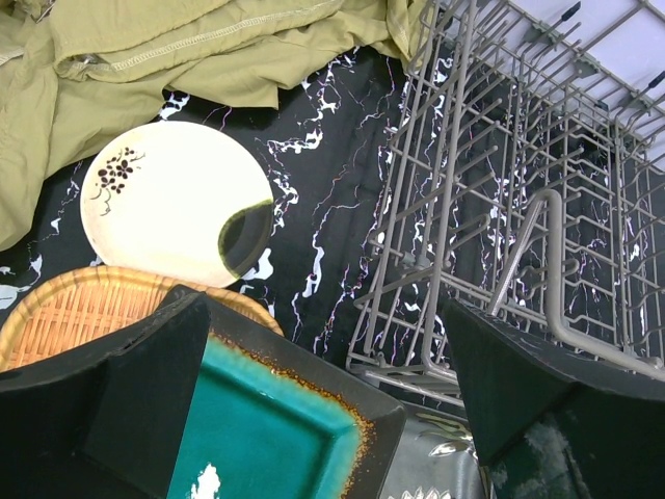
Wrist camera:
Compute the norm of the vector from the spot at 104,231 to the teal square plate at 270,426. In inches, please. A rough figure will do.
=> About 8 in
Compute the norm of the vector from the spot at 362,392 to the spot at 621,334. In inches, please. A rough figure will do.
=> About 16 in
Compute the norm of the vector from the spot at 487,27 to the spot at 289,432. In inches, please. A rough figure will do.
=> About 21 in
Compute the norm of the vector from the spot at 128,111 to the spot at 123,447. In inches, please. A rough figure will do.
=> About 13 in
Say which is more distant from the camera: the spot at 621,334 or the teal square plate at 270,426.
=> The spot at 621,334
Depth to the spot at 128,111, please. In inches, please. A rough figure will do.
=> About 14 in
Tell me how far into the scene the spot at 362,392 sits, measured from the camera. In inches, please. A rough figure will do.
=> About 12 in
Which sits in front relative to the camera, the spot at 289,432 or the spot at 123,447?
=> The spot at 123,447
